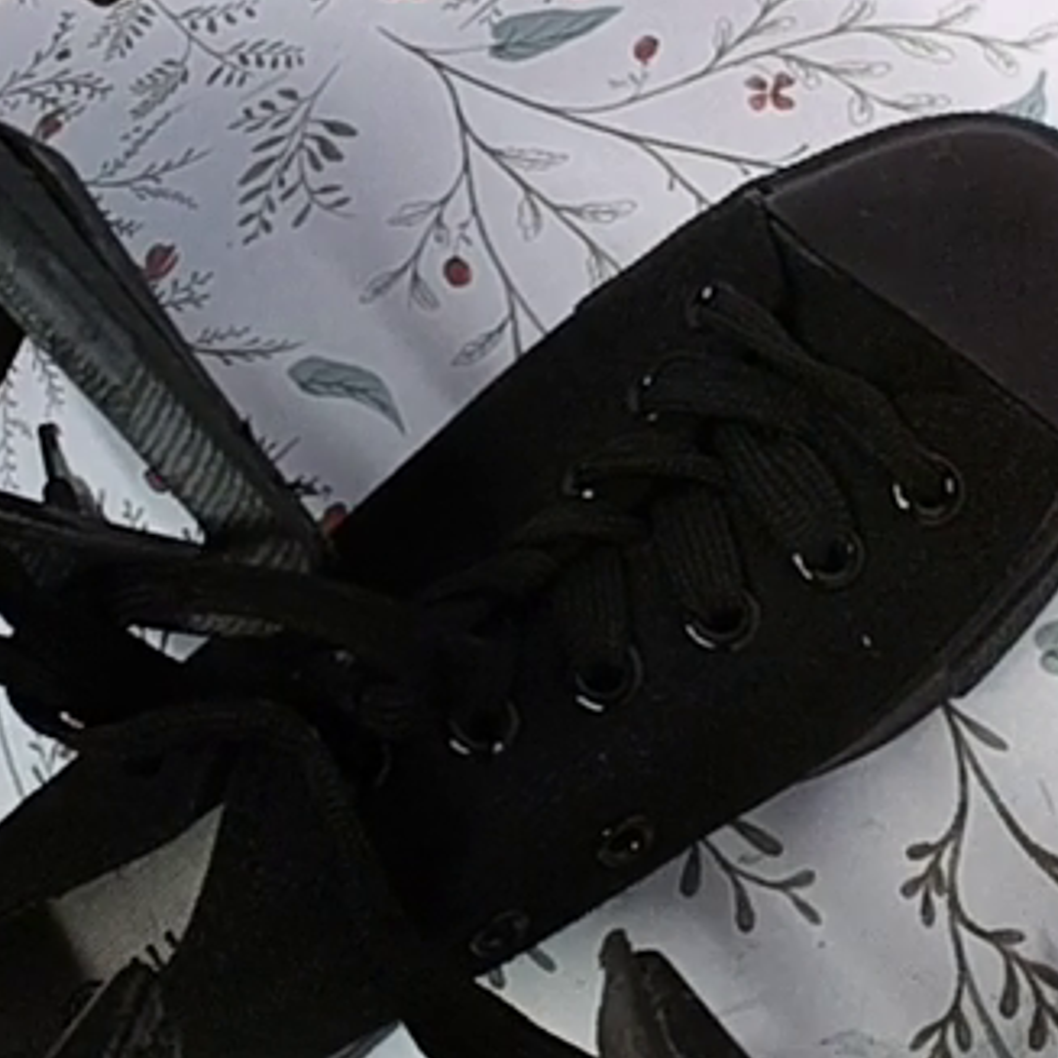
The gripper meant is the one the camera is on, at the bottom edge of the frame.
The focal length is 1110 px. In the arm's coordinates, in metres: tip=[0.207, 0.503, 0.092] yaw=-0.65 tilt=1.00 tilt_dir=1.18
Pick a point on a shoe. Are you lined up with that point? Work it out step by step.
Shoe: pixel (761, 512)
Where the gripper would land if lowered straight down: (492, 1004)
Offset right in the picture: about 0.039 m
Offset up in the picture: about 0.056 m
Picture right, in the arm's axes = (cos(yaw), sin(yaw)) = (cos(-0.65), sin(-0.65)) = (0.796, -0.605)
Picture up, in the arm's axes = (-sin(yaw), cos(yaw)) = (0.605, 0.796)
Move = offset right * picture right + offset up * picture up = 0.039 * (0.796, -0.605) + 0.056 * (0.605, 0.796) = (0.065, 0.021) m
New position = tip + move = (0.207, 0.503) + (0.065, 0.021) = (0.272, 0.524) m
Distance to move = sqrt(0.065^2 + 0.021^2) = 0.068 m
Lined up (within 0.02 m)? 0.068 >= 0.02, so no
